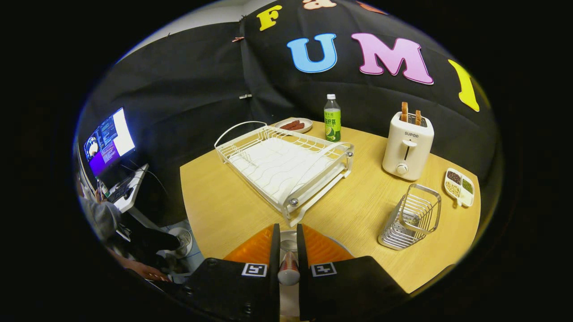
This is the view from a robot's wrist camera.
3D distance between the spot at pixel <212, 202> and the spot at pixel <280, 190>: 197 millimetres.
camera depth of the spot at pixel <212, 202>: 355 millimetres.
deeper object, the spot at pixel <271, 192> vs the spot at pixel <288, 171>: The spot at pixel <288, 171>.
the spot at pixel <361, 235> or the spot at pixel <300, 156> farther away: The spot at pixel <300, 156>.
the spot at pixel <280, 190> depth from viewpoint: 350 millimetres.
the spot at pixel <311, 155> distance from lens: 464 millimetres.
